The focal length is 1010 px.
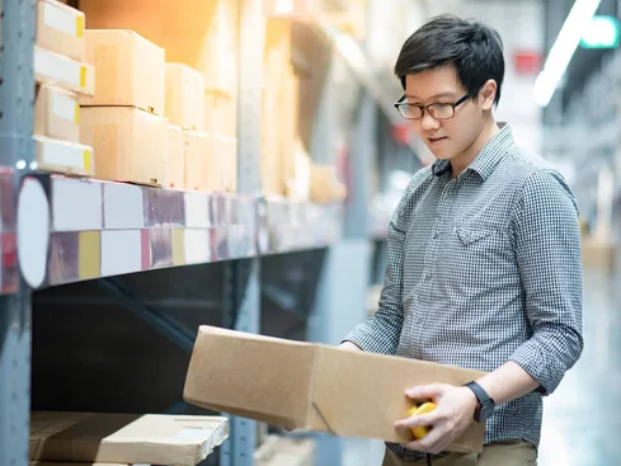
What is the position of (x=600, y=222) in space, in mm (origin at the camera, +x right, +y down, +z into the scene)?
(9602, -338, 33724)

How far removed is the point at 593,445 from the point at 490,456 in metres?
4.61

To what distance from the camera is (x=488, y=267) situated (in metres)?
2.06

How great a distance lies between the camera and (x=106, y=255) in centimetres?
199

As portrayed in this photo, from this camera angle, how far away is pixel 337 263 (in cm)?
571

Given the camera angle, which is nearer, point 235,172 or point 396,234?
point 396,234

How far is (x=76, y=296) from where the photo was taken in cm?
350

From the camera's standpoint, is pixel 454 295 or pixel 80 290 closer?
pixel 454 295

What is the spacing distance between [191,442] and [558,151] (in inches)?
1431

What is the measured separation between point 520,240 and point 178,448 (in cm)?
95

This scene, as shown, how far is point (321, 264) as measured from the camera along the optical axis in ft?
18.4

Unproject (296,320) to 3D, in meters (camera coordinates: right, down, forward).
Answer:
(-0.08, 0.49, 5.70)

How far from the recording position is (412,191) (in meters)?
2.34

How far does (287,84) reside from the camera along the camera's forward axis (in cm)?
433

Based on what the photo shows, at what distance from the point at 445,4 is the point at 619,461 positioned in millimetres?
5955

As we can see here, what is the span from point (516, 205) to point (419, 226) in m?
0.26

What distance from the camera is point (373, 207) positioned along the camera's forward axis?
907 centimetres

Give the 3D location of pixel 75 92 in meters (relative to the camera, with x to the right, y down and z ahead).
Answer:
(-0.46, -0.28, 1.97)

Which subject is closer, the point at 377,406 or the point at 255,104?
the point at 377,406

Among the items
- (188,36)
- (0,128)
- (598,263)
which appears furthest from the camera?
(598,263)

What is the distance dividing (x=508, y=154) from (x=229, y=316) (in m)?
1.43

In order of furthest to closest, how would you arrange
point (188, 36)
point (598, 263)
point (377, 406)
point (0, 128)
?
point (598, 263) → point (188, 36) → point (377, 406) → point (0, 128)

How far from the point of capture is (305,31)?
16.9ft
